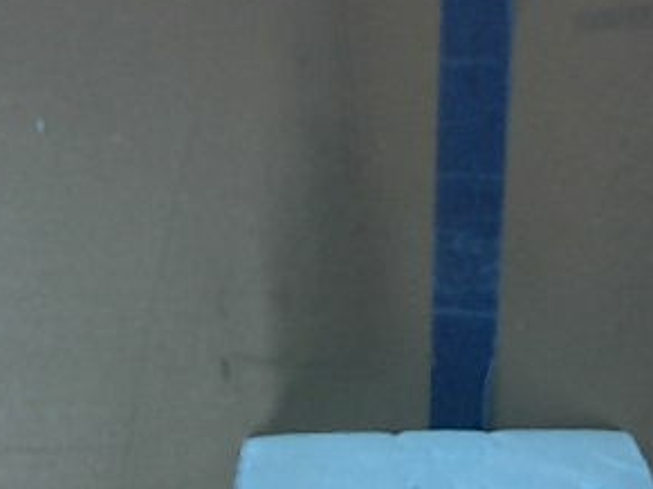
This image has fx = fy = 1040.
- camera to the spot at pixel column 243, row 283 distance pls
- Approx. 15.6 centimetres.
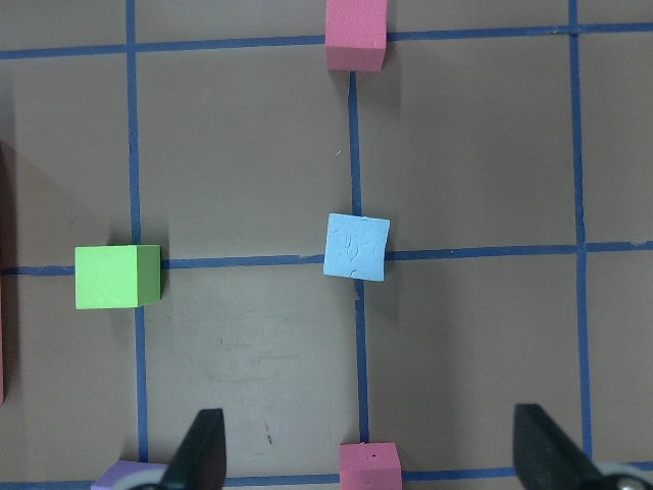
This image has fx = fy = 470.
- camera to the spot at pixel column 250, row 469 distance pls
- Approx. 51.6 centimetres.
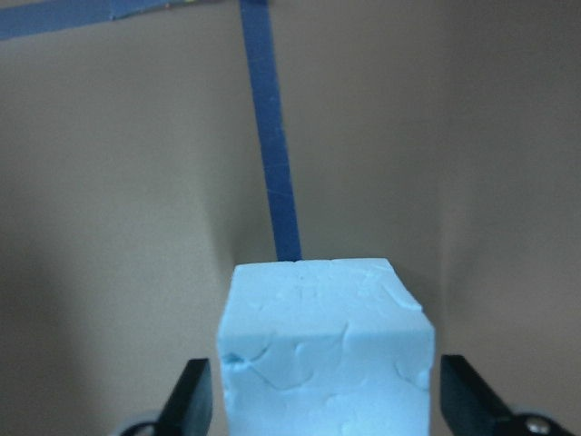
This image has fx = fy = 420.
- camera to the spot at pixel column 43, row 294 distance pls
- Approx. 17.4 centimetres.
